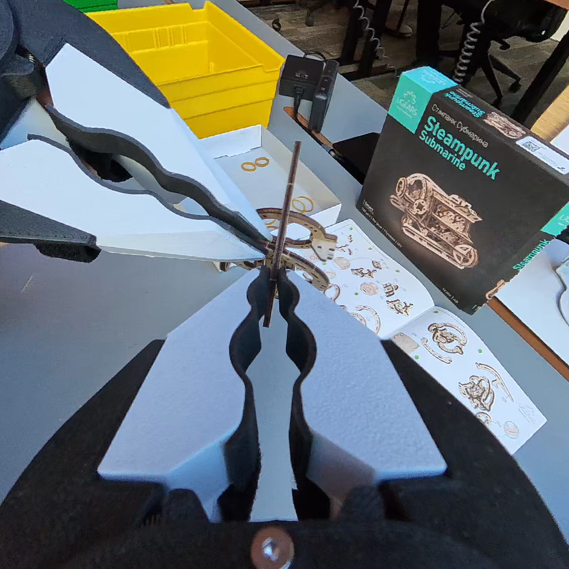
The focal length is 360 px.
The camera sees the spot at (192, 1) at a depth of 0.886 m.
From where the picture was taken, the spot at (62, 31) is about 0.133 m away.
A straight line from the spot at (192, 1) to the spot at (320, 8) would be 2.713 m long.
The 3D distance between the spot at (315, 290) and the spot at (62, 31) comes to 0.131 m.
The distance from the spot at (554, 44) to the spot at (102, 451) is 4.591 m.
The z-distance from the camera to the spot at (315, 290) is 0.116 m.
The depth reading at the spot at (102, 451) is 0.065 m.
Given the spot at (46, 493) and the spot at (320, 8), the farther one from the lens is the spot at (320, 8).
